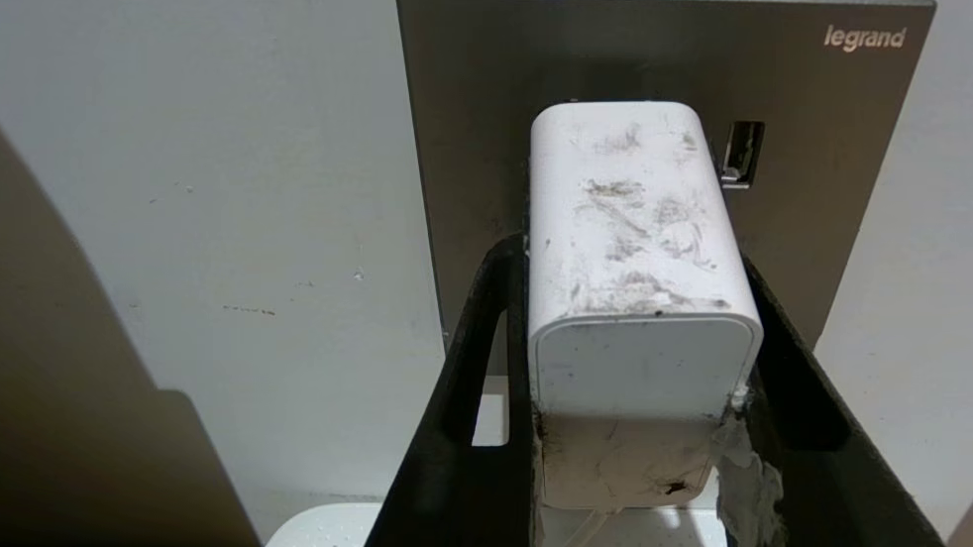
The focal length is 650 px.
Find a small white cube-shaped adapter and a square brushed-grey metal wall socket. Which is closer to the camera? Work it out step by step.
Small white cube-shaped adapter: pixel (643, 318), depth: about 8.6 cm
Square brushed-grey metal wall socket: pixel (788, 60), depth: about 11.2 cm
Comparison: 8.6 < 11.2
Answer: small white cube-shaped adapter
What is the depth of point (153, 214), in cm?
15.2
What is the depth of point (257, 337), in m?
0.174
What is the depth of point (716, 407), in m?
0.100
